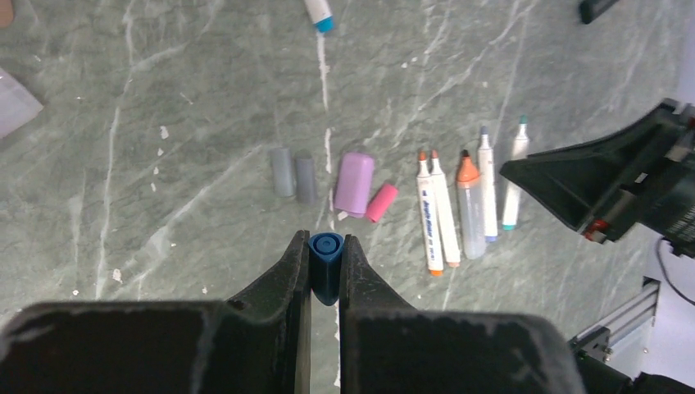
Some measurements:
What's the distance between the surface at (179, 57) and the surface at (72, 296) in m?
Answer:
0.139 m.
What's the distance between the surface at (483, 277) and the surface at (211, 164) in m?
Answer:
0.291 m.
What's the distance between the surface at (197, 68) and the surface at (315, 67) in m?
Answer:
0.073 m.
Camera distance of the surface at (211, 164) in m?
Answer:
0.208 m.
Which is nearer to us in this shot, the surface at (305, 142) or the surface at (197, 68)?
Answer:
The surface at (197, 68).
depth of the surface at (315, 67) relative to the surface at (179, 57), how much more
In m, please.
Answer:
0.040 m.
